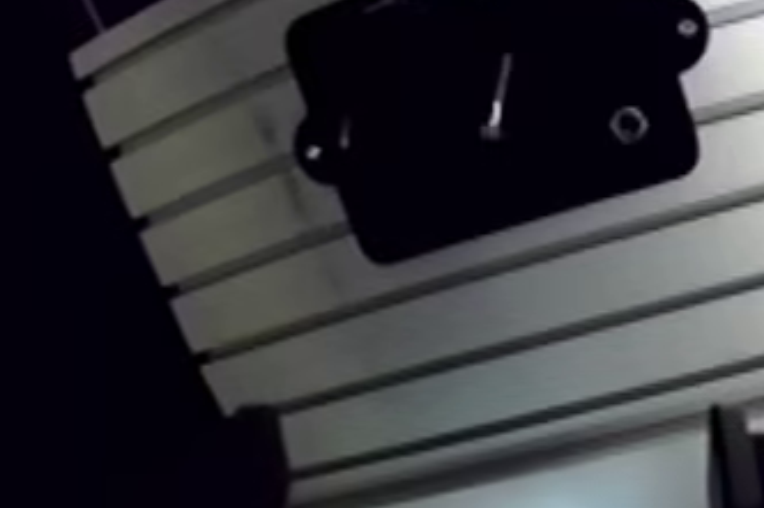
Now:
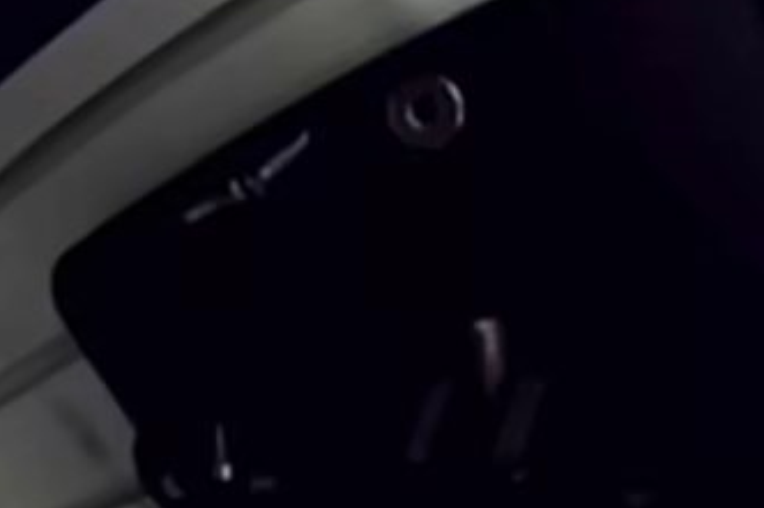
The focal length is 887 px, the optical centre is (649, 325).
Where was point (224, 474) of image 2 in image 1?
[344, 144]
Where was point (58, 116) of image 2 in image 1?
out of view
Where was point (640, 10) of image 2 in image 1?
out of view
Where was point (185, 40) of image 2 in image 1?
out of view
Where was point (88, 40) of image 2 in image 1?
out of view
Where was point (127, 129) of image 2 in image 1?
out of view
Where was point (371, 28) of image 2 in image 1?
out of view
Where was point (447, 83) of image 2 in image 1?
out of view
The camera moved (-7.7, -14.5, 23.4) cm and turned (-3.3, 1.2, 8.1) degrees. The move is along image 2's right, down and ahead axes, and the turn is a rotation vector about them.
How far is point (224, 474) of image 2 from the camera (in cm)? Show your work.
Same point in image 1: (344, 144)
Lens distortion: too large to triangulate
Estimated depth ≈ 22.6 cm
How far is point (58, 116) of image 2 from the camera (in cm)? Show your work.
Same point in image 1: out of view, so can't triangulate
Estimated depth ≈ 18.9 cm
